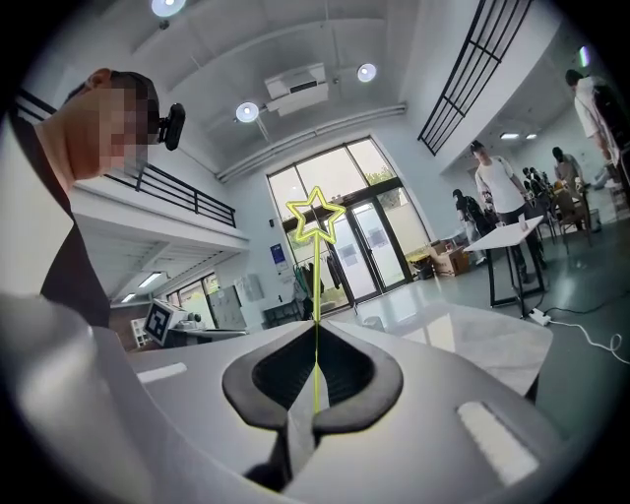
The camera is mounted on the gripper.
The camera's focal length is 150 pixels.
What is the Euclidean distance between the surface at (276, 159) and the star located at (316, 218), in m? 2.102 m.
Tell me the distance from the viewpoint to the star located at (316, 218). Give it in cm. 371.6 cm.
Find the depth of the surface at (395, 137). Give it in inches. 136.1 in.
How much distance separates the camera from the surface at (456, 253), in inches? 91.6 in.
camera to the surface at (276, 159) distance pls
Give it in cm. 380.8 cm.
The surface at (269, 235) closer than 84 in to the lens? No.
